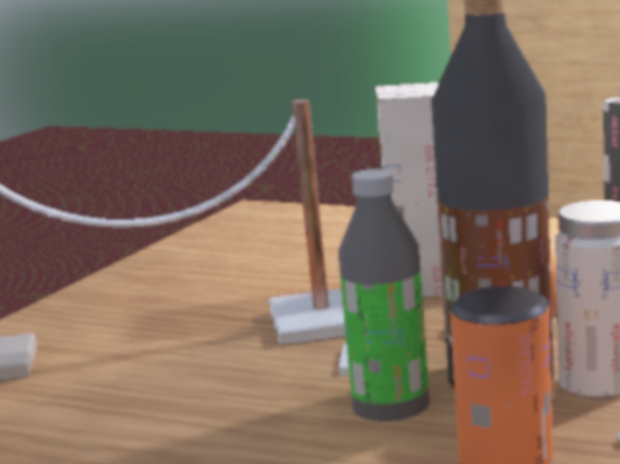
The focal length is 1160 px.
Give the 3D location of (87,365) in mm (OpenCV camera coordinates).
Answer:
(-194, 119, 1059)

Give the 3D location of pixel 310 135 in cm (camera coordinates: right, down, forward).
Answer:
(0.1, -8.6, 104.8)

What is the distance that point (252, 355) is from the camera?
1.041 meters

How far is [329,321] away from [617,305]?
301 millimetres

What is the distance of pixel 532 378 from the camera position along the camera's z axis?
0.751 metres

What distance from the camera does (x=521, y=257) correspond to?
869 millimetres

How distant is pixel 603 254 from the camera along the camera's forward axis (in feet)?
2.751

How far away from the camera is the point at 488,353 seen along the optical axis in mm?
744

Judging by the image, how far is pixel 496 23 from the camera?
2.780 feet

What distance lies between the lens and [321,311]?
3.571 feet

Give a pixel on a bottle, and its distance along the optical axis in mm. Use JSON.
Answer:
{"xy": [382, 305], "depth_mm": 856}

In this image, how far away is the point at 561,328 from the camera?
0.879 m
